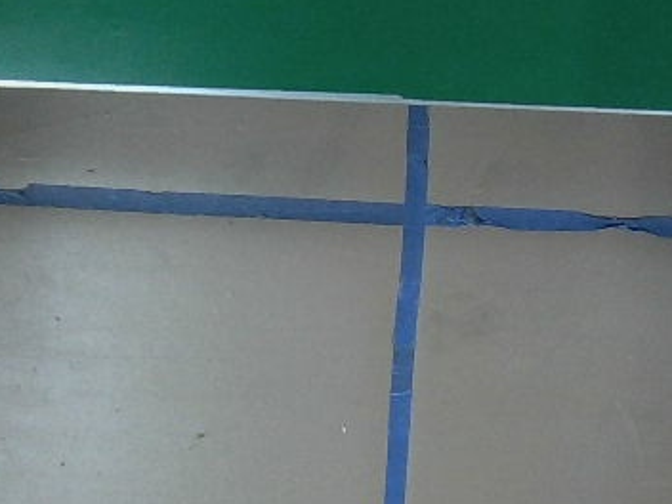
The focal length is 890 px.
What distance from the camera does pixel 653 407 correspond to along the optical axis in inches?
16.34

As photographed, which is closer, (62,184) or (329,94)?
(329,94)

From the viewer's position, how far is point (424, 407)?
417mm

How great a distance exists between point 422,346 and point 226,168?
0.122m

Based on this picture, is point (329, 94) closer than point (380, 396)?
Yes

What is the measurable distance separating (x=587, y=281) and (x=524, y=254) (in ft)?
0.105

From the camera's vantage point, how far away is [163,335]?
16.29 inches

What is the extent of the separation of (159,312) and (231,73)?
0.134m

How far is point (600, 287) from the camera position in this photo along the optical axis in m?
0.408

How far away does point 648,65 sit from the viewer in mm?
325

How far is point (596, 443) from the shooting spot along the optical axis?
418 millimetres

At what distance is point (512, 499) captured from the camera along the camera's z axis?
0.422m

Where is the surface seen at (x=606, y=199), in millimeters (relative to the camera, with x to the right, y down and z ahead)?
(123, -24, 402)

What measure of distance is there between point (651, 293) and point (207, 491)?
0.230 metres

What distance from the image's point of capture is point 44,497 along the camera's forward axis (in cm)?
42.6

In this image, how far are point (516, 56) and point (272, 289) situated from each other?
0.510 ft

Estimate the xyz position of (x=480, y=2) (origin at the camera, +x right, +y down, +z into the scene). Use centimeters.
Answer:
(5.2, -9.0, 32.5)

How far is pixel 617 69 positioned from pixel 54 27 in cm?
20.6

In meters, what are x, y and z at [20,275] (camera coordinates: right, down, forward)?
(-0.145, 0.011, 0.411)

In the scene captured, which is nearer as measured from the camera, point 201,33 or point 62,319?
point 201,33

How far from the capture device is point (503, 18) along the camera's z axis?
325 mm
